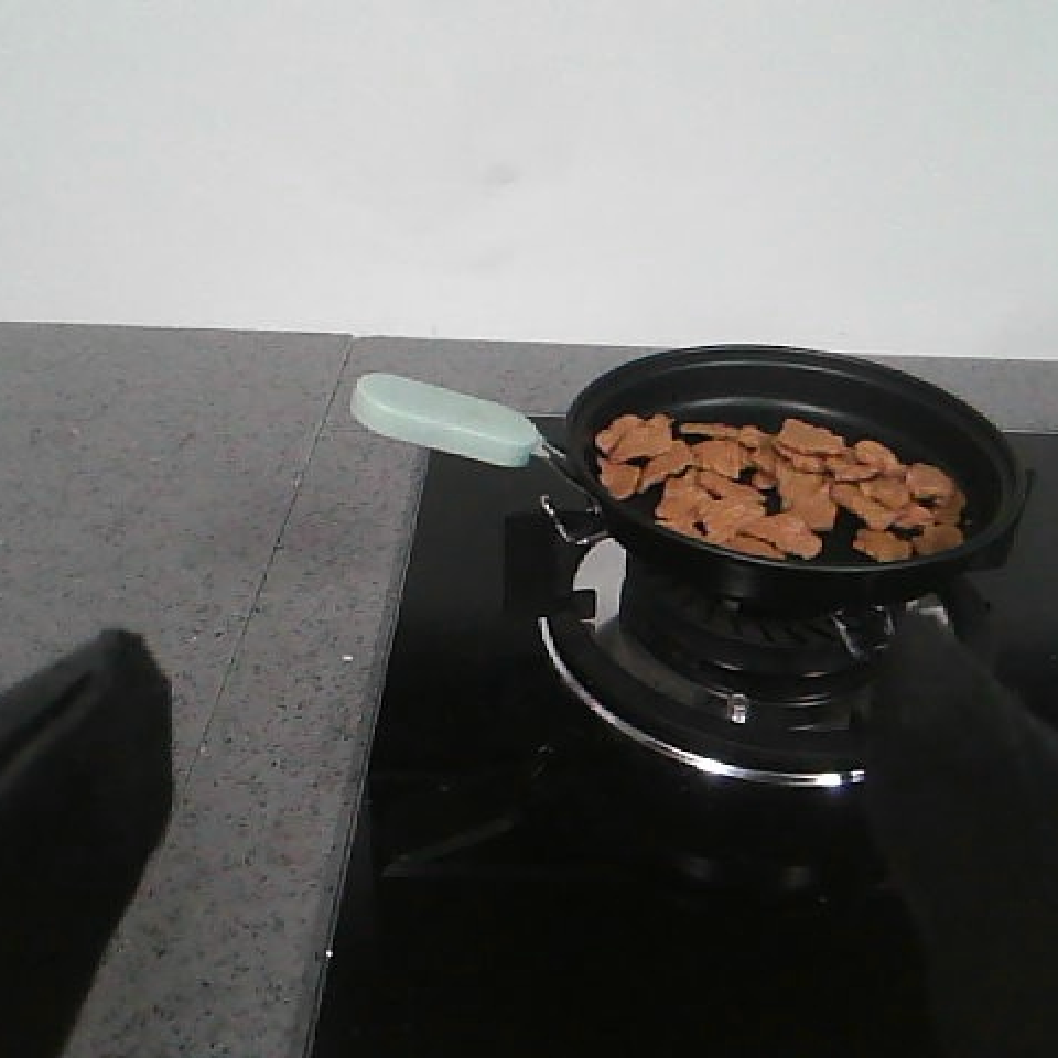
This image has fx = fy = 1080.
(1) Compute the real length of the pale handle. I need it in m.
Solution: 0.064 m.
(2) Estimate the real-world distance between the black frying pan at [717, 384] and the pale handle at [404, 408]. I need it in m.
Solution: 0.170 m.
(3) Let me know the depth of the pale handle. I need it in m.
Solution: 0.352 m.
